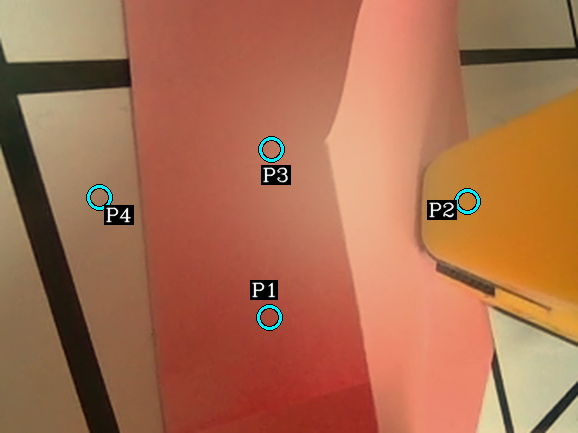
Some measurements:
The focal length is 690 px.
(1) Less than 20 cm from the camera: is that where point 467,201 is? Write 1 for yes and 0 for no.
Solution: 1
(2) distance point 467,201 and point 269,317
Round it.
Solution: 4 cm
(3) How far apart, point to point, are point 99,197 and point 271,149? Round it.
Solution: 3 cm
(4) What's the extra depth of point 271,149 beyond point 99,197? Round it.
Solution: 2 cm
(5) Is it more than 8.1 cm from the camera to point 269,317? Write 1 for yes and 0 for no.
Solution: 1
